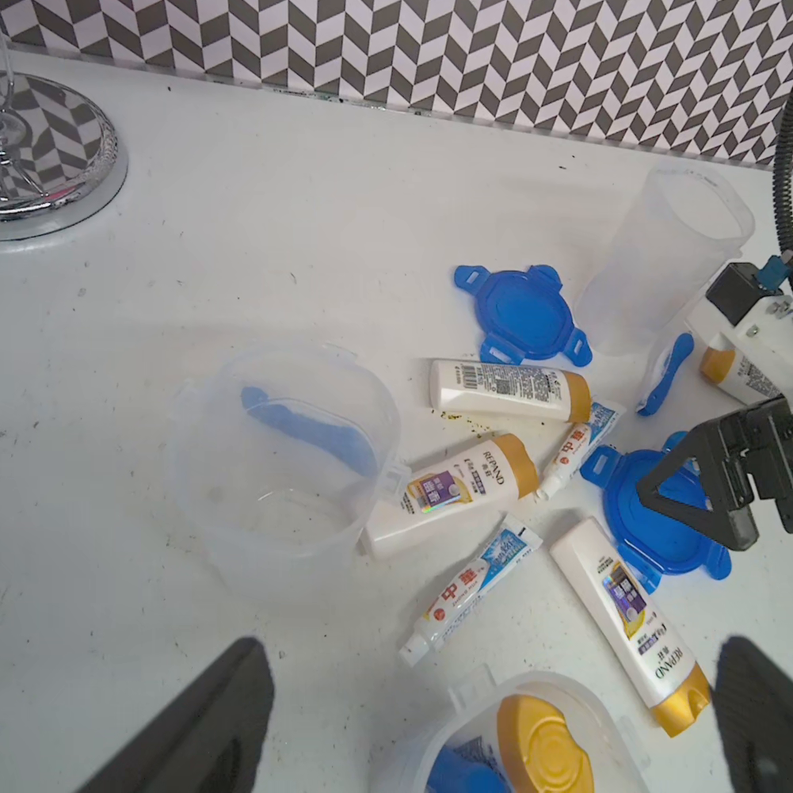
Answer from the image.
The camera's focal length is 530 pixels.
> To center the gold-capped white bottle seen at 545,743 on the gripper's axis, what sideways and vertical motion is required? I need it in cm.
2.7 centimetres to the right, then 11.3 centimetres down.
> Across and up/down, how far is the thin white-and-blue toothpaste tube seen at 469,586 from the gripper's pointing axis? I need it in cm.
0.1 centimetres to the right, then 16.9 centimetres down.
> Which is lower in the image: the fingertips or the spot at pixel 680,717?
The spot at pixel 680,717.
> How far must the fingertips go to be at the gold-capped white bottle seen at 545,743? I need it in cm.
12.5 centimetres.
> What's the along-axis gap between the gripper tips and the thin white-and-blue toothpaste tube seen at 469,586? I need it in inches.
6.3 inches.
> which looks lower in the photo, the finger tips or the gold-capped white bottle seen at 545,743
The gold-capped white bottle seen at 545,743.
